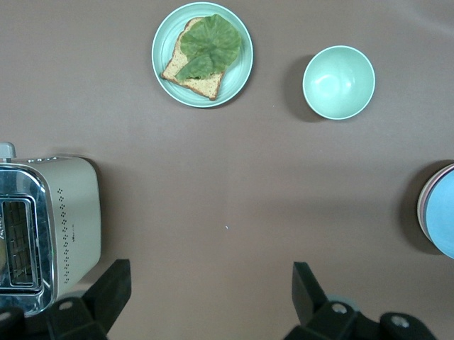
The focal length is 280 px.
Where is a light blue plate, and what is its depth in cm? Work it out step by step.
Position in the image: (172, 26)
Opposite edges: (151, 54), (252, 54)
Span in pixels = 252 − 151 = 101 px
Actual span ≈ 19.9 cm
Depth = focal length × actual span ÷ span in pixels = 280 × 19.9 ÷ 101 = 55.2 cm
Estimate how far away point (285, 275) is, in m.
0.61
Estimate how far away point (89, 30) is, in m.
0.55
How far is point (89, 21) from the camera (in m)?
0.55
